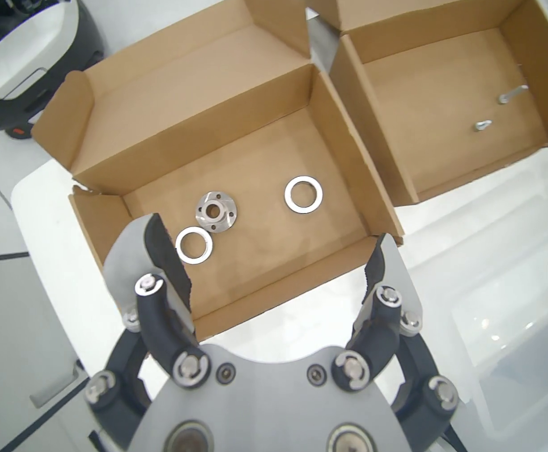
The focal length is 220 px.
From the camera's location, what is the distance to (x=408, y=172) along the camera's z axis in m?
0.298

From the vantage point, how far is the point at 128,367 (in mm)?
73

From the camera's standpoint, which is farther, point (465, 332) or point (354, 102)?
point (465, 332)

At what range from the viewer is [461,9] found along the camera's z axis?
24.4 cm

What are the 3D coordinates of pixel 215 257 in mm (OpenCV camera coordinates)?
(-80, 43, 292)

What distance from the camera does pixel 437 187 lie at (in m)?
0.279

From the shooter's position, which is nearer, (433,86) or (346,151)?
(346,151)

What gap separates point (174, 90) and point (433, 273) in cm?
44.0

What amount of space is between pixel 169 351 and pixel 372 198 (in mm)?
248

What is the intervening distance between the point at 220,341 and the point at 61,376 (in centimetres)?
51.2

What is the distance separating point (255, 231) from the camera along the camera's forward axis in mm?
293

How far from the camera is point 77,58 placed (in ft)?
2.594

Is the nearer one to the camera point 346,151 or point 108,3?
point 346,151

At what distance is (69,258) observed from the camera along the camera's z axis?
29.3cm

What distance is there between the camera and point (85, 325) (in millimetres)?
292

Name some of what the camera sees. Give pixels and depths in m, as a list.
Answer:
- round flanged hub (214, 211): 0.289 m

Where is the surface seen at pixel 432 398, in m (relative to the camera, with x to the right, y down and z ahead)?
(0.049, 0.054, 0.062)

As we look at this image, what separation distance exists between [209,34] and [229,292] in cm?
42.5
